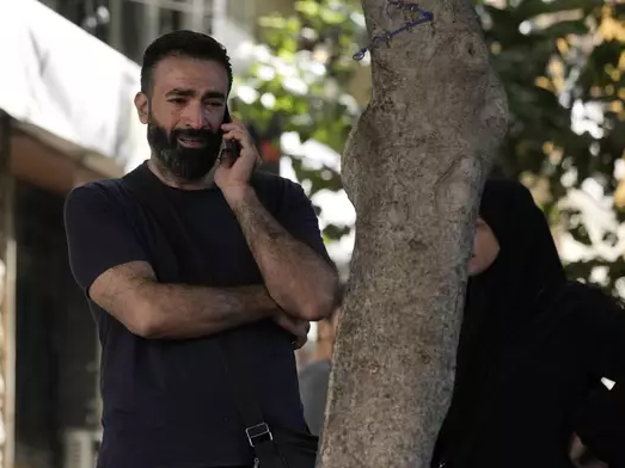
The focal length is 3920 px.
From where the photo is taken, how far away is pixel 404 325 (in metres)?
8.22

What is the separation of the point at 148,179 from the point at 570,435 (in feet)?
6.64

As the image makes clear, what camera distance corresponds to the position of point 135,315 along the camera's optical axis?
9.13 m

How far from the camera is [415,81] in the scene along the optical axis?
843 cm

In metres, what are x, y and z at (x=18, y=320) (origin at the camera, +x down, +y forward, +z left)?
(0.54, 24.57, 1.84)

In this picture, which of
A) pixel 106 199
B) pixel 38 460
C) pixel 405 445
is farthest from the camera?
pixel 38 460

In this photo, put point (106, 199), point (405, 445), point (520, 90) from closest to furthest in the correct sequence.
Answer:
point (405, 445) → point (106, 199) → point (520, 90)

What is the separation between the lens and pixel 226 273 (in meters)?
9.64

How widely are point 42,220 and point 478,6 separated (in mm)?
4421

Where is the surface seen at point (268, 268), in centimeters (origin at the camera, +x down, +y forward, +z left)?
(8, 940, 11)

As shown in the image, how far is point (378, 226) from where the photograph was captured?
331 inches

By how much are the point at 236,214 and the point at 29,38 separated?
8.51 meters

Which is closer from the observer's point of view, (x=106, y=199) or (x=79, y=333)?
(x=106, y=199)

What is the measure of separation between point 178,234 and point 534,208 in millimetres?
2733

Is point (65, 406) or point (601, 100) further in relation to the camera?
point (65, 406)

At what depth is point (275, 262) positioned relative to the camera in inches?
371

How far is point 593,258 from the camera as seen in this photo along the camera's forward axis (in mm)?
21035

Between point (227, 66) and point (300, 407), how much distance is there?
99cm

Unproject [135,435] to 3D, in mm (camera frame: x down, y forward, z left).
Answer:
(466, 9054, 409)

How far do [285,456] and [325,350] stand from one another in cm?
1196

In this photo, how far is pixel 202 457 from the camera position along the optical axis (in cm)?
900

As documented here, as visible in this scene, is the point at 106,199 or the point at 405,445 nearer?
the point at 405,445

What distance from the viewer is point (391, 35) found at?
8.53m
